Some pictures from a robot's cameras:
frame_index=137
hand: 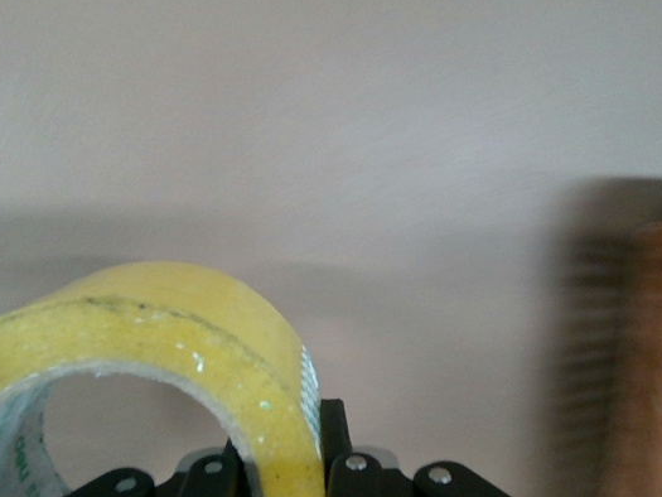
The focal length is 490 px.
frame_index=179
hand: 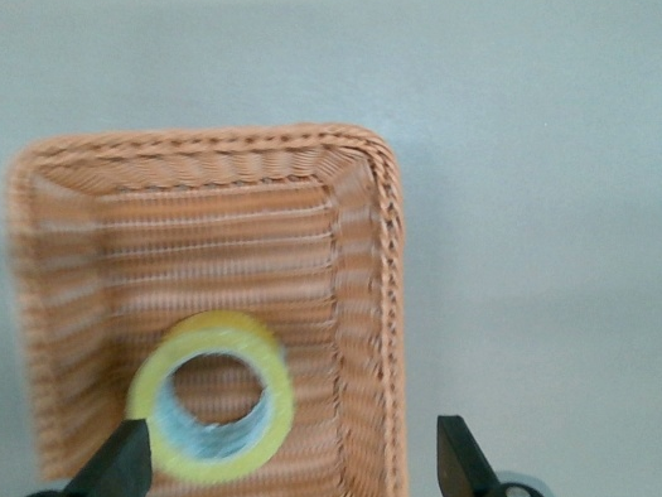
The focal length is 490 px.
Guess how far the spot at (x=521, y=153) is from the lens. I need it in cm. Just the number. 39.4
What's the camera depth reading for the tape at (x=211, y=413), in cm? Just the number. 38.2
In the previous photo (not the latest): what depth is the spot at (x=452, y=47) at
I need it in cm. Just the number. 24.5
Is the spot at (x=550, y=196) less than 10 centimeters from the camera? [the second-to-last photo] no
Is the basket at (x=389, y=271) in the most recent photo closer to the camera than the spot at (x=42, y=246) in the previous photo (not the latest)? no
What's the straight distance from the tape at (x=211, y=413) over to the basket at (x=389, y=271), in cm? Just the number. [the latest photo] 18.3
